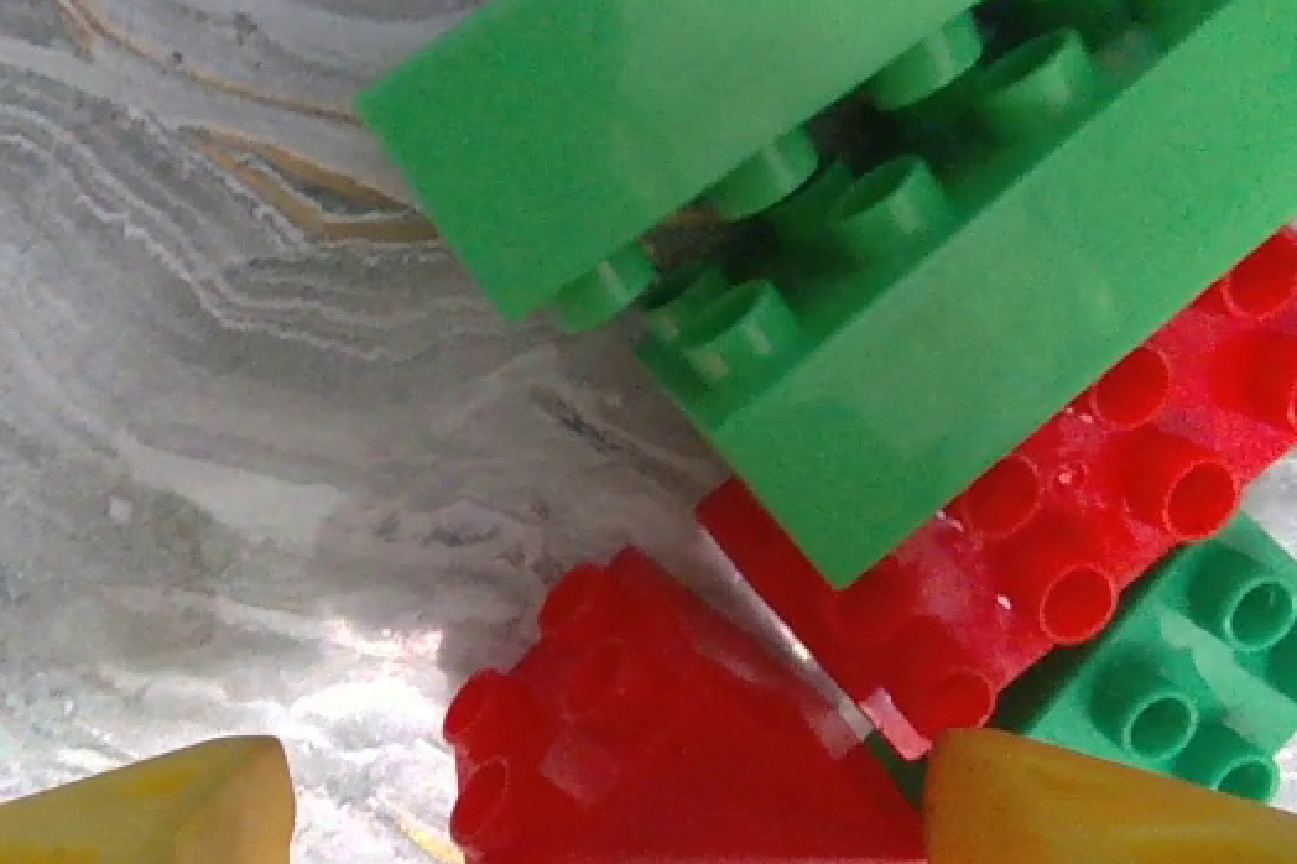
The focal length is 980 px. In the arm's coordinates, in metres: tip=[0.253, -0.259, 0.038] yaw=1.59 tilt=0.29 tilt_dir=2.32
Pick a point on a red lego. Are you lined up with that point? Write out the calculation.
Red lego: pixel (684, 840)
Where the gripper would land: (602, 787)
Gap right in the picture: about 0.006 m
Gap up in the picture: about -0.002 m
Picture right, in the arm's axes = (cos(yaw), sin(yaw)) = (cos(1.59), sin(1.59)) = (-0.019, 1.000)
Picture up, in the arm's axes = (-sin(yaw), cos(yaw)) = (-1.000, -0.019)
Move = gap right * picture right + gap up * picture up = 0.006 * (-0.019, 1.000) + (-0.002) * (-1.000, -0.019) = (0.002, 0.006) m
New position = tip + move = (0.253, -0.259) + (0.002, 0.006) = (0.255, -0.253) m
Distance to move = sqrt(0.002^2 + 0.006^2) = 0.006 m
Lined up (within 0.02 m)? 0.006 < 0.02, so yes
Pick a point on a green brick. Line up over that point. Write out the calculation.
Green brick: pixel (652, 68)
Where the gripper would land: (602, 787)
Gap right in the picture: about 0.002 m
Gap up in the picture: about 0.064 m
Picture right, in the arm's axes = (cos(yaw), sin(yaw)) = (cos(1.59), sin(1.59)) = (-0.019, 1.000)
Picture up, in the arm's axes = (-sin(yaw), cos(yaw)) = (-1.000, -0.019)
Move = gap right * picture right + gap up * picture up = 0.002 * (-0.019, 1.000) + 0.064 * (-1.000, -0.019) = (-0.064, 0.001) m
New position = tip + move = (0.253, -0.259) + (-0.064, 0.001) = (0.189, -0.258) m
Distance to move = sqrt((-0.064)^2 + 0.001^2) = 0.064 m
Lined up already (within 0.02 m)? 0.064 >= 0.02, so no
